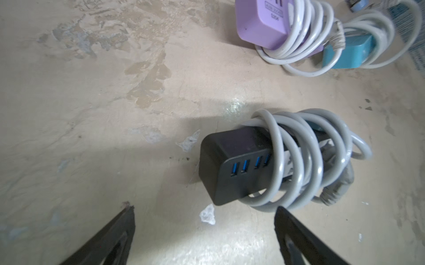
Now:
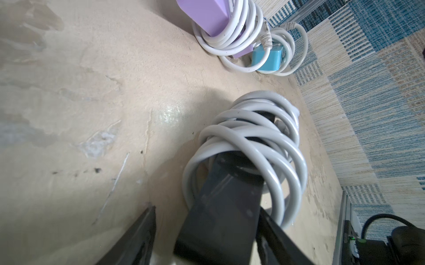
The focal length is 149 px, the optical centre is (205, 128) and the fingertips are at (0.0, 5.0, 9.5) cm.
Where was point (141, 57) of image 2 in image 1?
[212, 82]
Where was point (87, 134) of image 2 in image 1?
[183, 138]
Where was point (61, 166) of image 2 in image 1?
[172, 154]
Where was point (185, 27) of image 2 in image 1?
[247, 45]
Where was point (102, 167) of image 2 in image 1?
[190, 157]
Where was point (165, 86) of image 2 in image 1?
[228, 101]
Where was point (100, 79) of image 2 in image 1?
[188, 104]
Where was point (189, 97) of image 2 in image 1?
[246, 108]
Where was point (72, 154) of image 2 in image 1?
[177, 148]
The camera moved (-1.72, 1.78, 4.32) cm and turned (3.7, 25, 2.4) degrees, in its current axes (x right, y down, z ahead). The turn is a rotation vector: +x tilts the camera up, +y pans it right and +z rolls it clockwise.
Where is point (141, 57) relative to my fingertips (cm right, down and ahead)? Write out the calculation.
Same point in image 1: (212, 82)
Lens distortion: small
Without the rotation = (212, 82) rotated by (-3.7, -25, -2.4) degrees = (142, 90)
Shift in y = 90 - 57 = 33 px
Pixels from centre = 90 - 128 = -38 px
Depth = (focal length × move down - pixels from centre × move ahead) / shift = (149 × 1.78 - (-38) × 4.32) / 33 = (265.22 - (-164.16)) / 33 = 429.38 / 33 = 13.0 cm
Right of the camera ≈ -5.6 cm
Down from the camera ≈ -5.8 cm
Offset = (right, down, depth) - fingertips = (-5.6, -5.8, 13.0) - (0.0, 5.0, 9.5) = (-5.6, -10.8, 3.5) cm
Between the fingers? no
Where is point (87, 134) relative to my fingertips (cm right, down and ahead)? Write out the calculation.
Same point in image 1: (183, 138)
Lens distortion: small
Without the rotation = (183, 138) rotated by (-3.7, -25, -2.4) degrees = (107, 153)
Shift in x = 107 - 87 = 20 px
Pixels from centre = 107 - 205 = -98 px
Depth = (focal length × move right - pixels from centre × move ahead) / shift = (149 × (-1.72) - (-98) × 4.32) / 20 = (-256.28 - (-423.36)) / 20 = 167.08 / 20 = 8.4 cm
Right of the camera = (x - centre x) × depth / focal length = (87 - 205) × 8.4 / 149 = -6.7 cm
Down from the camera = (y - centre y) × depth / focal length = (134 - 128) × 8.4 / 149 = 0.3 cm
Offset = (right, down, depth) - fingertips = (-6.7, 0.3, 8.4) - (0.0, 5.0, 9.5) = (-6.7, -4.7, -1.1) cm
Between the fingers? no
